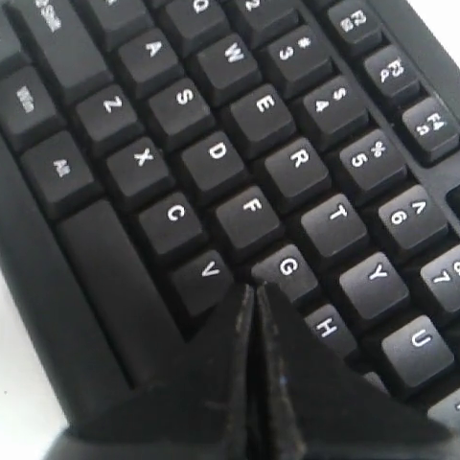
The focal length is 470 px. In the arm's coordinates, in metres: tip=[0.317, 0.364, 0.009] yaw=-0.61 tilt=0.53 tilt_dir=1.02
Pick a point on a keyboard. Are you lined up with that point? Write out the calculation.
Keyboard: at (173, 150)
Spot straight below the gripper: (254, 341)
Gap right in the image ≈ -0.024 m
Gap up in the image ≈ 0.052 m
Image right, in the arm's axes = (cos(yaw), sin(yaw)) = (cos(-0.61), sin(-0.61)) = (0.820, -0.573)
Image up, in the arm's axes = (-sin(yaw), cos(yaw)) = (0.573, 0.820)
Move = gap right * image right + gap up * image up = -0.024 * (0.820, -0.573) + 0.052 * (0.573, 0.820) = (0.010, 0.056) m
New position = tip + move = (0.317, 0.364) + (0.010, 0.056) = (0.327, 0.420) m
Length of the move = sqrt(0.010^2 + 0.056^2) = 0.057 m
Lined up (within 0.02 m)? 0.057 >= 0.02, so no
